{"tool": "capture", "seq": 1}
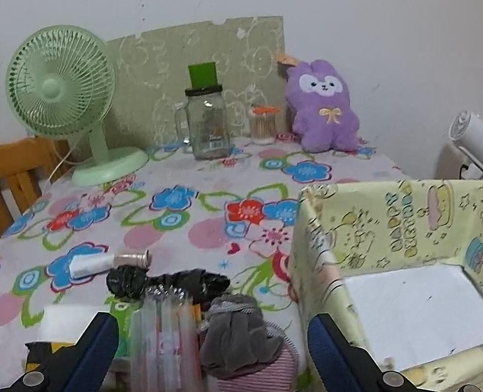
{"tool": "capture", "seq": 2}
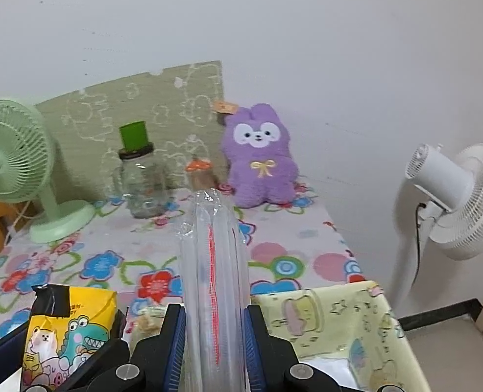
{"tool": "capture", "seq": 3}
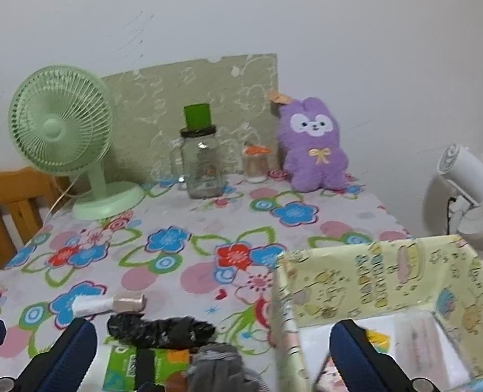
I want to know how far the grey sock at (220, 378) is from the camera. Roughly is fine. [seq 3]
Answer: Looks like 197 millimetres.
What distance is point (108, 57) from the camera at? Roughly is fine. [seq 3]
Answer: It's about 611 millimetres away.
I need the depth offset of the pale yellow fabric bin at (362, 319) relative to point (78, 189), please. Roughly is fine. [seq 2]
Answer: Just about -468 millimetres.
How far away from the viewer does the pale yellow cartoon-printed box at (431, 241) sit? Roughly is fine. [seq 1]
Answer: Maybe 232 millimetres.
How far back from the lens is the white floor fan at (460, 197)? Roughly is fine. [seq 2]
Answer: It's 544 millimetres away.
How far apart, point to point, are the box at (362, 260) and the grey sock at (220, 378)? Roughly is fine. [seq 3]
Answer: Roughly 152 millimetres.
